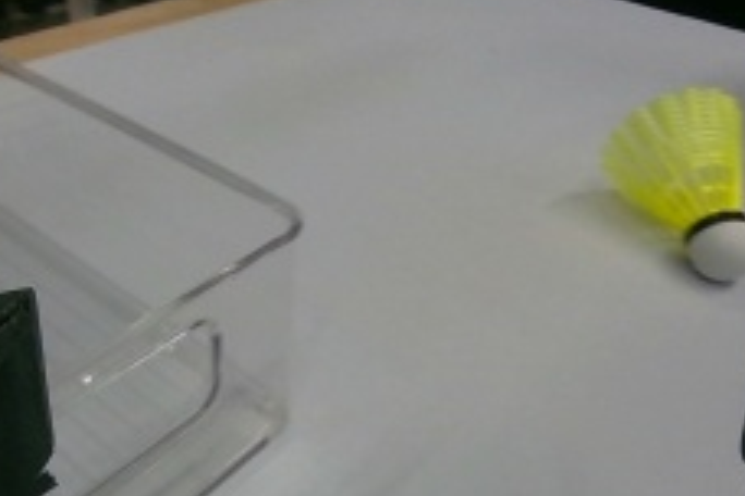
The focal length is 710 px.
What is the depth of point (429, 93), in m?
0.44
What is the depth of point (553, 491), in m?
0.22
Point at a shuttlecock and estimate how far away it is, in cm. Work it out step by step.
Position in the image: (694, 171)
Edges: (667, 93), (687, 261)
Apparent size = sqrt((687 - 667)**2 + (261 - 93)**2) = 169 px
Physical size ~ 7.7 cm
Depth = focal length * physical size / apparent size = 710 * 7.7 / 169 = 32.3 cm
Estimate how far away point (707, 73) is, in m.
0.49
